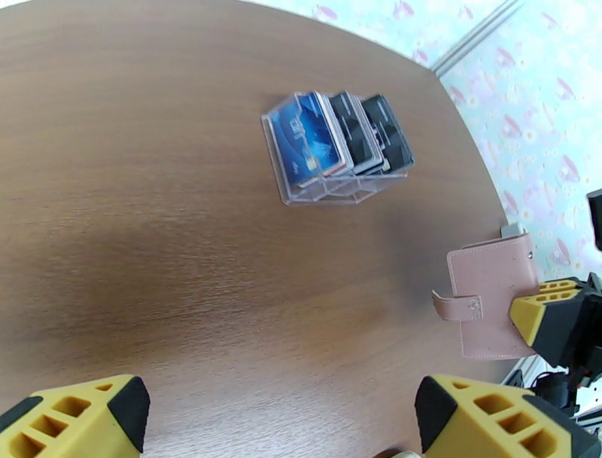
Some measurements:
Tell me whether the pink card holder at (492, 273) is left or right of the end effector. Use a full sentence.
To center on the pink card holder at (492, 273), the arm must translate right.
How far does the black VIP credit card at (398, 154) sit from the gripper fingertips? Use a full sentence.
The black VIP credit card at (398, 154) is located 0.264 m from the end effector's fingertips.
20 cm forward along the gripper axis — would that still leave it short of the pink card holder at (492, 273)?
No.
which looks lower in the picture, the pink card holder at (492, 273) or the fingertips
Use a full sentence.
In the picture, the fingertips appear lower than the pink card holder at (492, 273).
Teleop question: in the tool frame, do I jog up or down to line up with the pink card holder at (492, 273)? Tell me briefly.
Move the gripper down.
